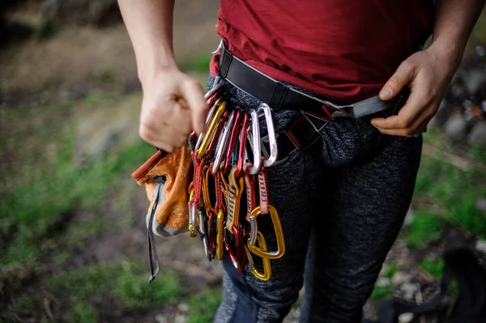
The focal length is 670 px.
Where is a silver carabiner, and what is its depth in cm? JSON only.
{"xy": [255, 143], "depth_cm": 101.4}
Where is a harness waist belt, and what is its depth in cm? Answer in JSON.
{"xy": [291, 95], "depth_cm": 105.7}
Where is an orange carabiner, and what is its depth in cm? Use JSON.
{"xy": [211, 128], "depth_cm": 103.1}
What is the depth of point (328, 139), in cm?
110.5
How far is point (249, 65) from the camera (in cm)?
107.5
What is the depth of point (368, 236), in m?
1.281
